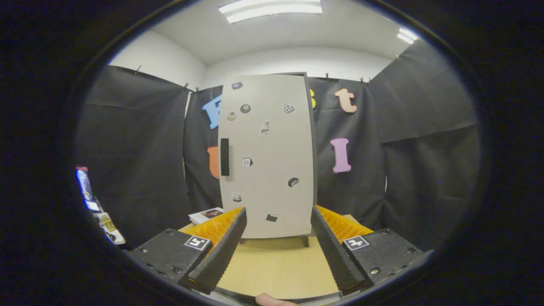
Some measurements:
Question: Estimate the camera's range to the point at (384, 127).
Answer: approx. 32.1 inches

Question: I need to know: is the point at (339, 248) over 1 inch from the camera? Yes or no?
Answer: yes

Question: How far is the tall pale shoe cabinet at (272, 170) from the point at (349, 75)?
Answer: approx. 58.1 inches

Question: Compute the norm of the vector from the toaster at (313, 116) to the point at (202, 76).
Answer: can't see any toaster

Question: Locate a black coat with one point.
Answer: not found

